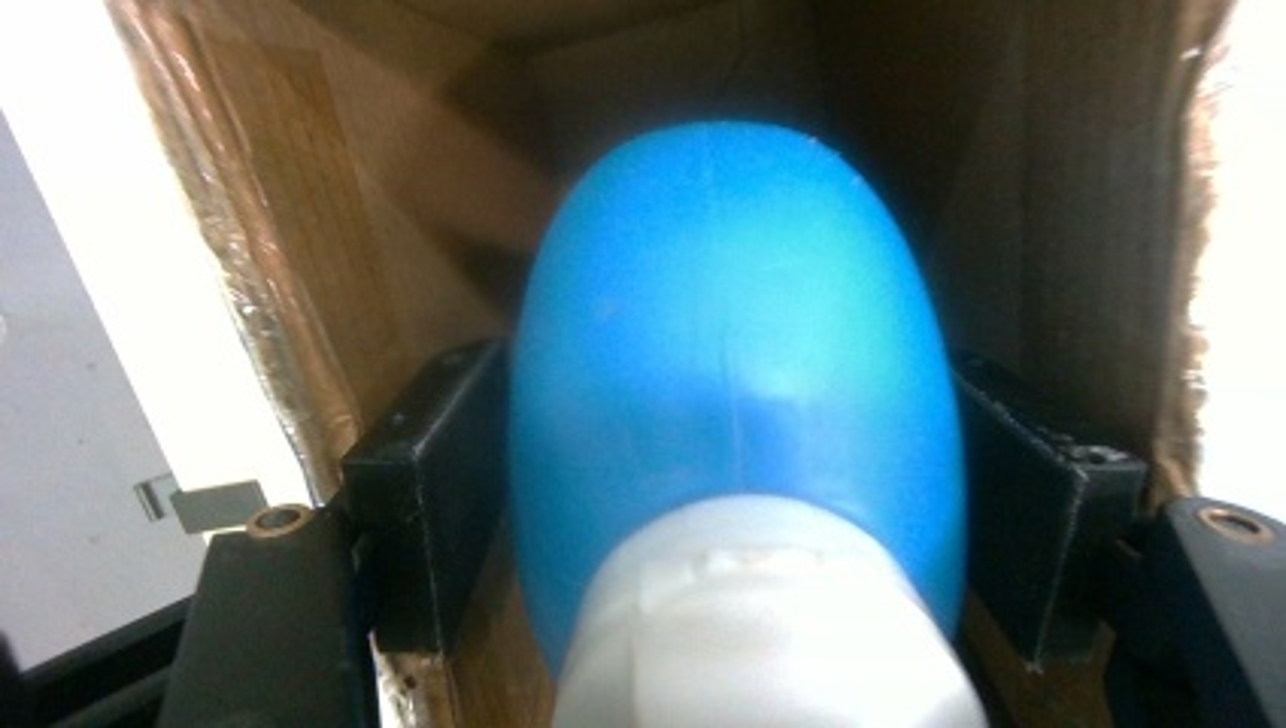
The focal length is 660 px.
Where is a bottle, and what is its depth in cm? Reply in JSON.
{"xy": [738, 471], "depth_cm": 6.7}
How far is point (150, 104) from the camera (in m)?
0.065
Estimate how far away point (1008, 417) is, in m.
0.073
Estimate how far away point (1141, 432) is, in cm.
6.2
